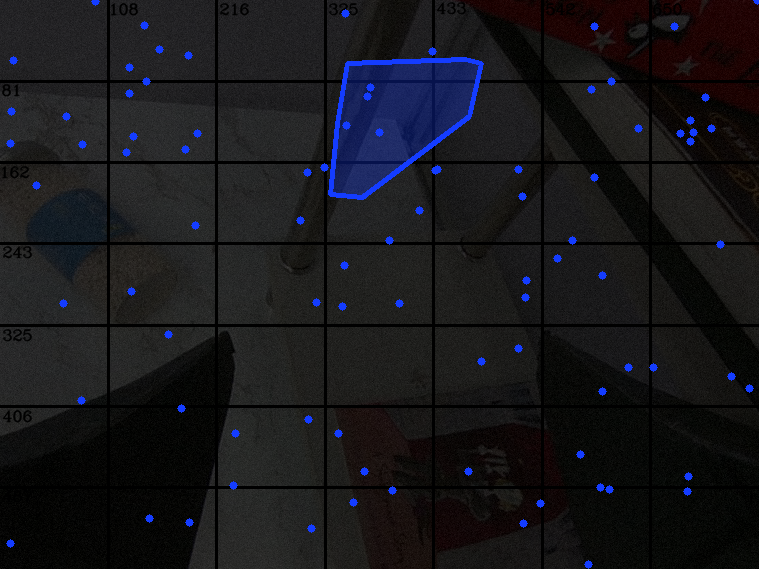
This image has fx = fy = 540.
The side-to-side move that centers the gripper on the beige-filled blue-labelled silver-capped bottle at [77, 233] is 21.5cm left.
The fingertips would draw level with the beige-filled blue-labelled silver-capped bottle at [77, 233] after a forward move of 18.4cm.
